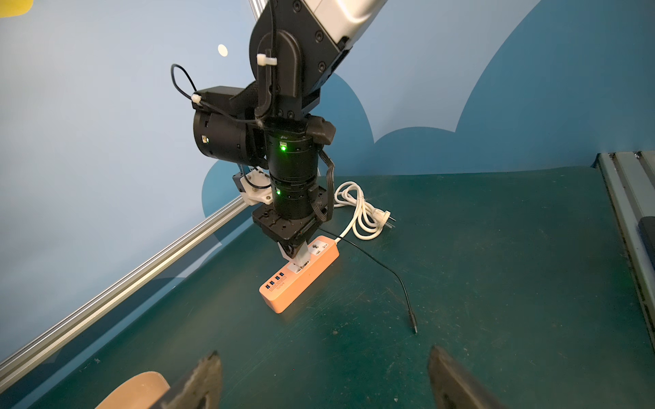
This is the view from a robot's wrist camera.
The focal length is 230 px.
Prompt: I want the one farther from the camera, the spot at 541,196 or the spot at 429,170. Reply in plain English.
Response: The spot at 429,170 is further away.

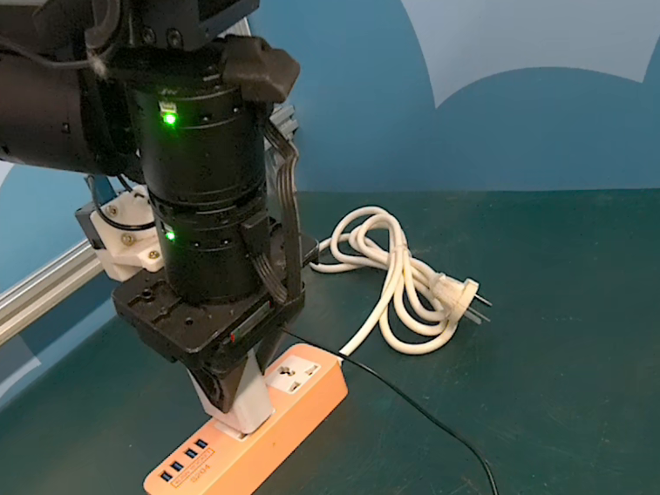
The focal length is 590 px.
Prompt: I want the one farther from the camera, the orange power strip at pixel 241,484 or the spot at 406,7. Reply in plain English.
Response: The spot at 406,7 is further away.

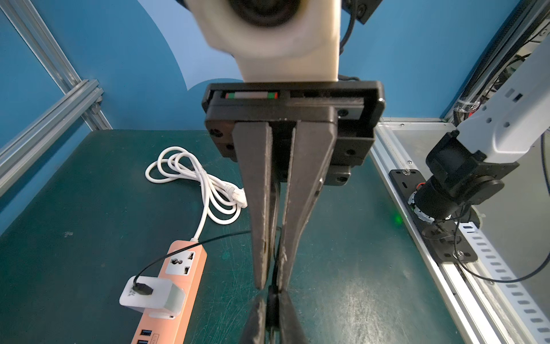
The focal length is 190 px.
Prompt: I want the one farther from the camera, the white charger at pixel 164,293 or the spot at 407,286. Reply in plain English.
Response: The spot at 407,286 is further away.

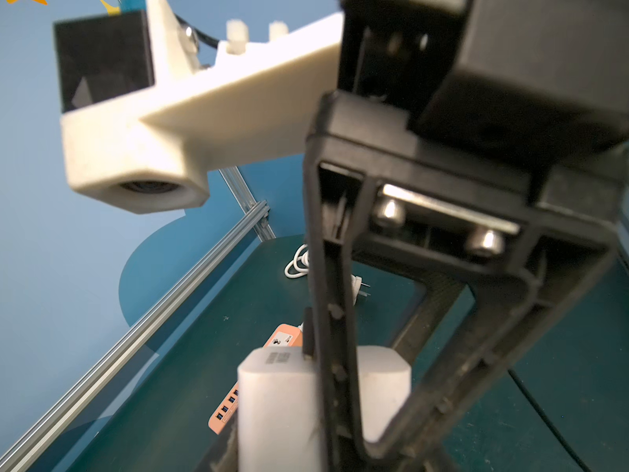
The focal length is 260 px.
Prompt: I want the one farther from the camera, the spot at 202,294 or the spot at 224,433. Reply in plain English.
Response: The spot at 202,294 is further away.

